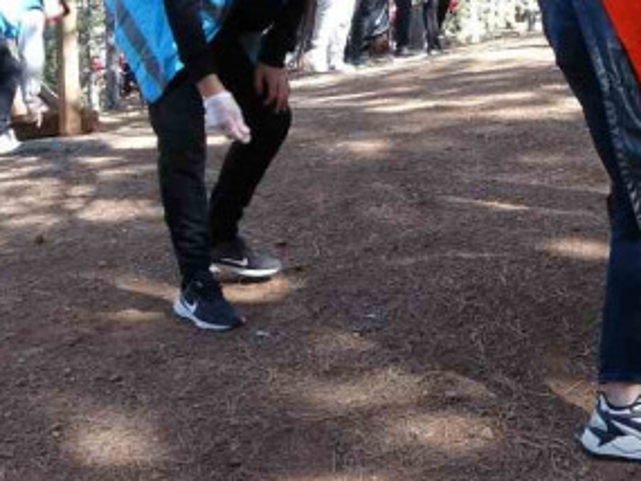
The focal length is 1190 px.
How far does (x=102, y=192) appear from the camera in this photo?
6155mm

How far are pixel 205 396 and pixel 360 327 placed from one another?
61cm

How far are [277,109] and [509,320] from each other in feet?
3.47

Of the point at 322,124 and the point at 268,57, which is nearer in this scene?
the point at 268,57

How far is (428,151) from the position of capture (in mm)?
5977

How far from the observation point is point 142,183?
20.6 ft

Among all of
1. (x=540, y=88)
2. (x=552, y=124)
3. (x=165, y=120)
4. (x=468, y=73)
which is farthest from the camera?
(x=468, y=73)

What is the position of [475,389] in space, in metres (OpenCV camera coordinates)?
(0.45, 0.43, 3.44)

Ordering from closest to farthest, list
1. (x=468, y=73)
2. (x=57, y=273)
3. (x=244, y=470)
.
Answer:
(x=244, y=470) < (x=57, y=273) < (x=468, y=73)

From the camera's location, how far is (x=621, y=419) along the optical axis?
295 centimetres

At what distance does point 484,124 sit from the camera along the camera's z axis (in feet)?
21.0

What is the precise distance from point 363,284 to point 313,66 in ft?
24.4

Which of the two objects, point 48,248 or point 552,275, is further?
point 48,248

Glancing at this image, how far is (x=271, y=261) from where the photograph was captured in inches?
175

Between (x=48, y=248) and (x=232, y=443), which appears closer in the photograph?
(x=232, y=443)

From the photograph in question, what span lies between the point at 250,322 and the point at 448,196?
1.42m

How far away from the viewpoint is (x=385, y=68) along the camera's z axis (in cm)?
1112

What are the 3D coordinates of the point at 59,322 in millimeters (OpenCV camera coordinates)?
(-839, 267, 4270)

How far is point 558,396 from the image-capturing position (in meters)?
3.35

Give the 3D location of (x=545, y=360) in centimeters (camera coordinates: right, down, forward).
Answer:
(67, 37, 357)

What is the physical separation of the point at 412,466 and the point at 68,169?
4247 mm

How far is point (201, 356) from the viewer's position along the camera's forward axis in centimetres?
384

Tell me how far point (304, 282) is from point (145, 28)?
112cm
